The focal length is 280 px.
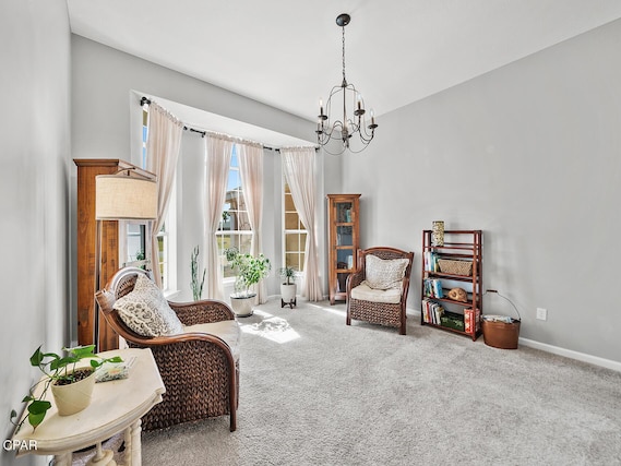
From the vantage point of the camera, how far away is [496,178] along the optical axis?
321 centimetres

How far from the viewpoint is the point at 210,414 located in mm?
1739

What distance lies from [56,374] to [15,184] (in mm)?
706

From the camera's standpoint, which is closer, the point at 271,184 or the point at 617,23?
the point at 617,23

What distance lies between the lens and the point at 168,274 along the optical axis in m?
3.67

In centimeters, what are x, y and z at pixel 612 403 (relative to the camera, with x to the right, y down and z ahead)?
(216, 122, 201)

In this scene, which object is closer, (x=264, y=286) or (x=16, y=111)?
(x=16, y=111)

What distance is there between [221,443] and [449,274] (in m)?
2.88

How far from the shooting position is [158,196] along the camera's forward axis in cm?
324

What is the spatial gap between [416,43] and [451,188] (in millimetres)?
1743

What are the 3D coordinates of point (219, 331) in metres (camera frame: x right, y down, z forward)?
(-0.69, 0.74, 2.10)

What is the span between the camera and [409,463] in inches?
59.3

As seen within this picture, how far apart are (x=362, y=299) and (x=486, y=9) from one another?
301cm

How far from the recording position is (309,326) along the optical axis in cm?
353

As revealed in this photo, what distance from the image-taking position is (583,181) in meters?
2.64

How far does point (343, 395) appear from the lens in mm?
2102

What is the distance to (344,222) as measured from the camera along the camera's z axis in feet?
15.2

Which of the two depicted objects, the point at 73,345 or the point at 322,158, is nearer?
the point at 73,345

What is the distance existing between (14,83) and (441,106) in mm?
4027

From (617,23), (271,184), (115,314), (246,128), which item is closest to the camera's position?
(115,314)

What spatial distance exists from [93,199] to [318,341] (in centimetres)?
246

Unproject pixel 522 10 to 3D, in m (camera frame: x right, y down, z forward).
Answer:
(1.74, -1.83, 2.31)

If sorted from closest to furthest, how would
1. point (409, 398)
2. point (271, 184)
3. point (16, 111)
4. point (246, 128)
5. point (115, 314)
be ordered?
point (16, 111), point (115, 314), point (409, 398), point (246, 128), point (271, 184)
